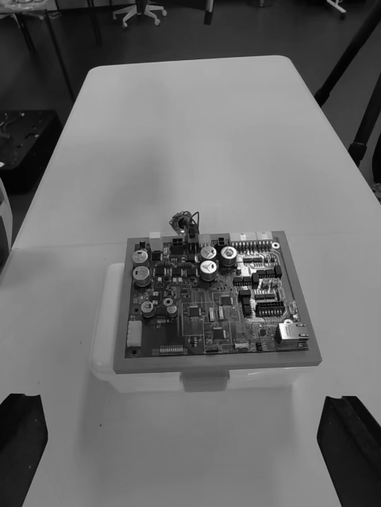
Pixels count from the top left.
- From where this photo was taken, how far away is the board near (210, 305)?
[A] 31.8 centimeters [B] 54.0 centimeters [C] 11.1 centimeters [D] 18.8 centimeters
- [A] 31.8 centimeters
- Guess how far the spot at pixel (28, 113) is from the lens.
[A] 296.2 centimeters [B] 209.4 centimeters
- [B] 209.4 centimeters
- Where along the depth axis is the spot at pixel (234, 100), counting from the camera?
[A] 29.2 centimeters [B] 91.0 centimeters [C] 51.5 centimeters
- [B] 91.0 centimeters
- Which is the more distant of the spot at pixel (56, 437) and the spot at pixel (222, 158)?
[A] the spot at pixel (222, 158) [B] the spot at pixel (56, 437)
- [A] the spot at pixel (222, 158)
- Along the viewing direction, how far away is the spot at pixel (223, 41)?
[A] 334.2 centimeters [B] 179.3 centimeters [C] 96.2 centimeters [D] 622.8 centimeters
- [A] 334.2 centimeters
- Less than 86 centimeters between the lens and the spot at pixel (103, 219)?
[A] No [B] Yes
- [B] Yes
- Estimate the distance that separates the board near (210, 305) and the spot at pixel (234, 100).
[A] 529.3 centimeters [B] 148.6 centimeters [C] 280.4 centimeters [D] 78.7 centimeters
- [D] 78.7 centimeters
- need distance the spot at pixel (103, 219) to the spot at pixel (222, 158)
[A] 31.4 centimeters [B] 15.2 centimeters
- [A] 31.4 centimeters
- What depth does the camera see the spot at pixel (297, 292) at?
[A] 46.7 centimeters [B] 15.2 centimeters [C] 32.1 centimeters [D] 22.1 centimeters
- [C] 32.1 centimeters
